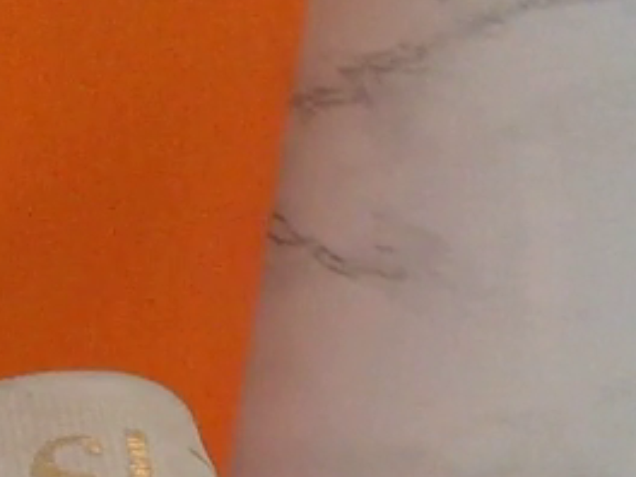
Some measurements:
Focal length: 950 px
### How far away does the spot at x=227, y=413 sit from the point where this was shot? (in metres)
0.177 m

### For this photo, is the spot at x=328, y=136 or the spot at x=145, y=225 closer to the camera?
The spot at x=145, y=225

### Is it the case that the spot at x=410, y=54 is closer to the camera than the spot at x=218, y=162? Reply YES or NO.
NO

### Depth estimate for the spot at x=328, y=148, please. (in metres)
0.199 m

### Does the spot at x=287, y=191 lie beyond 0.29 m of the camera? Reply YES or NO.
NO

